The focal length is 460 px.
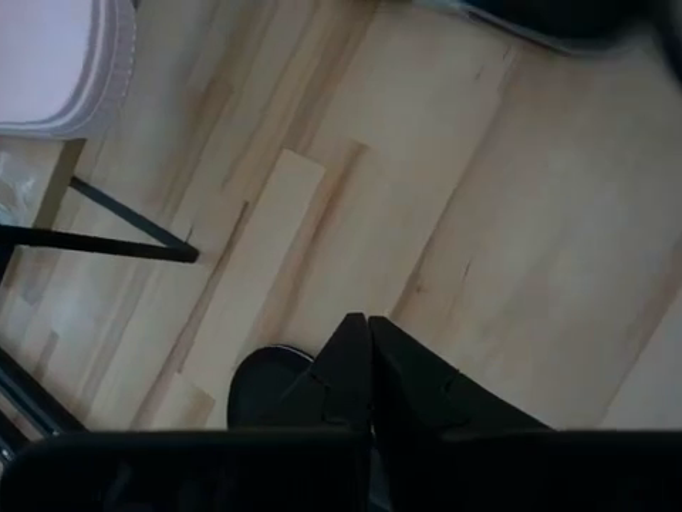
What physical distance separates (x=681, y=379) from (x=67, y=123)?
34.0 cm

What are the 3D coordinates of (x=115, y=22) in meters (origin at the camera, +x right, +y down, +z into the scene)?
(-0.107, -0.111, 0.214)

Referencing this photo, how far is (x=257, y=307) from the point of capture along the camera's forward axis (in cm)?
35.6

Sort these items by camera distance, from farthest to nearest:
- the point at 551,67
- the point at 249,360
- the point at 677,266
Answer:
the point at 249,360 > the point at 551,67 > the point at 677,266

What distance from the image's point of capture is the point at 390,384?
0.080 metres

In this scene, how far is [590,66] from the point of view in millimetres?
287

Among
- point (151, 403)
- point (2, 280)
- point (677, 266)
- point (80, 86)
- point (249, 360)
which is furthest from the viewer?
point (2, 280)

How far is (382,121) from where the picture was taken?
0.332m

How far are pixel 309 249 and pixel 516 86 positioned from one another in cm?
17.9

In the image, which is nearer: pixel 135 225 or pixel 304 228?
pixel 304 228

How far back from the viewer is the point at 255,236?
0.362 meters

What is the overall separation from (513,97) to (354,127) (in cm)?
10.9

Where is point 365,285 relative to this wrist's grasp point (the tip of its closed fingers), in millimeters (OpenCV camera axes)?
(11, 1, 217)

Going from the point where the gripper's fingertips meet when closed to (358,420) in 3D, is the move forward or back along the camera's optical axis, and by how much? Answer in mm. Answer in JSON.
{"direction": "back", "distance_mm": 49}

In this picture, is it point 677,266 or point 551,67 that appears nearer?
point 677,266

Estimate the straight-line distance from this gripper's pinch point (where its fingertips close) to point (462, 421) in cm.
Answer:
5.1

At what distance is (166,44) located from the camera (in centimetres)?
41.1

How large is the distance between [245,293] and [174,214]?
0.331ft

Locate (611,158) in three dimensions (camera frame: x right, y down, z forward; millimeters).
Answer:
(161, -58, 279)

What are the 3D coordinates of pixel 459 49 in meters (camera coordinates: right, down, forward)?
(0.081, -0.141, 0.317)

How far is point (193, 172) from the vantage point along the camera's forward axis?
0.389m

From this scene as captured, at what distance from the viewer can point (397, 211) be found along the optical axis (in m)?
0.323

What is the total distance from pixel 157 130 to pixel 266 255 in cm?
16.3

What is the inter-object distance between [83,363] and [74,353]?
1.4 centimetres

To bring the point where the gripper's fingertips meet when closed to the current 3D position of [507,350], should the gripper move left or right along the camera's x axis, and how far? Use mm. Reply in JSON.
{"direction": "right", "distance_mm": 98}

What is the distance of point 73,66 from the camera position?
0.655ft

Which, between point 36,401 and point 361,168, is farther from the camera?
point 36,401
